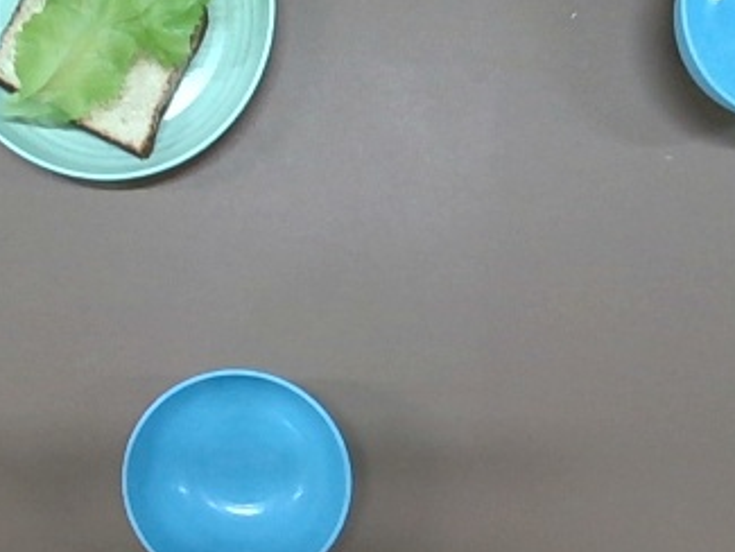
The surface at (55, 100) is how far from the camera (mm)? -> 515
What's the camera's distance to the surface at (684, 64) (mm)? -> 562
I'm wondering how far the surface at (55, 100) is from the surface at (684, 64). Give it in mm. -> 377
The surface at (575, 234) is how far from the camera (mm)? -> 560
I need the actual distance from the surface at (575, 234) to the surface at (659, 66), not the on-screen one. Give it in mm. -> 111
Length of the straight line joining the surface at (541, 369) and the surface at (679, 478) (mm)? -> 116
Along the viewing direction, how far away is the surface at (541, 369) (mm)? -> 561
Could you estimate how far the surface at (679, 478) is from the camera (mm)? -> 567
